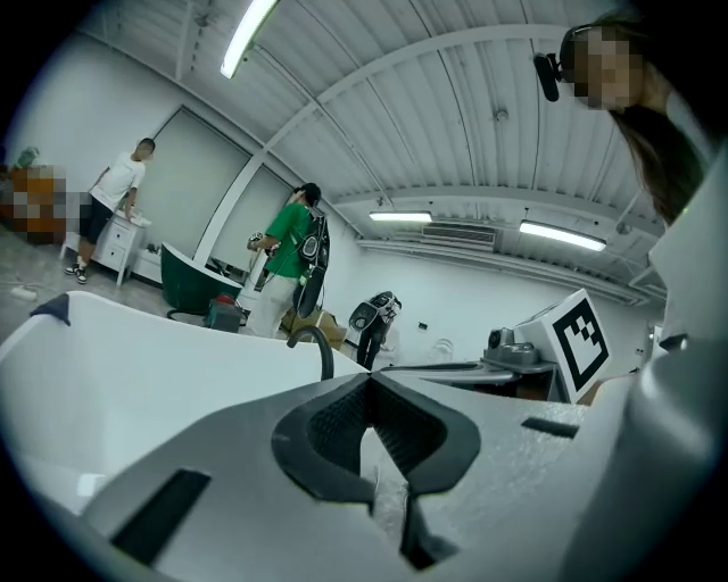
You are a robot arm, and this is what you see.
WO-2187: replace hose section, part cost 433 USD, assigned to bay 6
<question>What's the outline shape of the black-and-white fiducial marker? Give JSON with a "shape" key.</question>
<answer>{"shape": "square"}</answer>
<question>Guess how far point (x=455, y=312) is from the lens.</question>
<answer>308 centimeters.</answer>
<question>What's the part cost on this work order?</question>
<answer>433 USD</answer>
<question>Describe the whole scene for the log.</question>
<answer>Fisheye view of a bright white room with a curved-beam, corrugated ceiling and strip lights, with dark gripper jaws in the foreground. Several people are around the room, some wearing backpack-like gear, and one person with blurred features leans in at the upper right. There's a white tub-like surface on the left and a black-and-white square marker on the right.</answer>
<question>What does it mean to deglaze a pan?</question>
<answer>Loosen the browned bits with liquid</answer>
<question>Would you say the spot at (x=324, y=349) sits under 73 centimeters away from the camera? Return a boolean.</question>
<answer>True</answer>
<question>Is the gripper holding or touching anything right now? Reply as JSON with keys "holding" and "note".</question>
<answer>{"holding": null, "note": "no distinct object visible between the jaws"}</answer>
